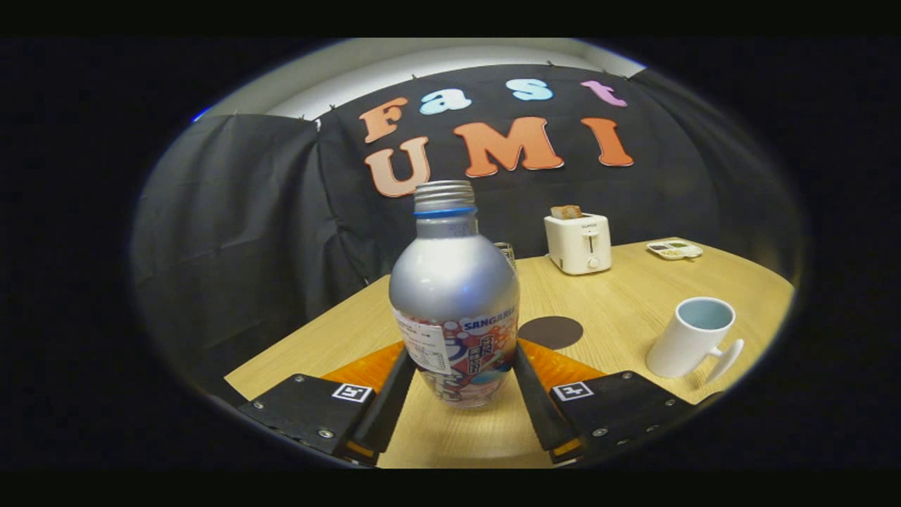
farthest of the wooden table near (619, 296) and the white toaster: white toaster
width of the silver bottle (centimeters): 5.7
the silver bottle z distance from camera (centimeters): 8.9
